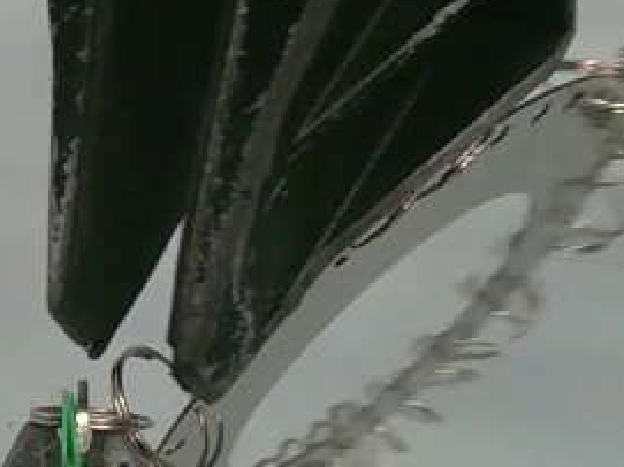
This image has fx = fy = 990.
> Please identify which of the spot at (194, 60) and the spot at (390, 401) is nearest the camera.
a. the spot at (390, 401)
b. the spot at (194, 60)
b
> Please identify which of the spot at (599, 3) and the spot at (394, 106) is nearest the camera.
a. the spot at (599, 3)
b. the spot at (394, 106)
b
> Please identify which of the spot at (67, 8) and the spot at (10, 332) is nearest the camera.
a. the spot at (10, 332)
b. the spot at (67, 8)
b
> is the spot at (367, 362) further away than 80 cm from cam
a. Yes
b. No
b
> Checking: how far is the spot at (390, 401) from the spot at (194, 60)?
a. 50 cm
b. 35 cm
b
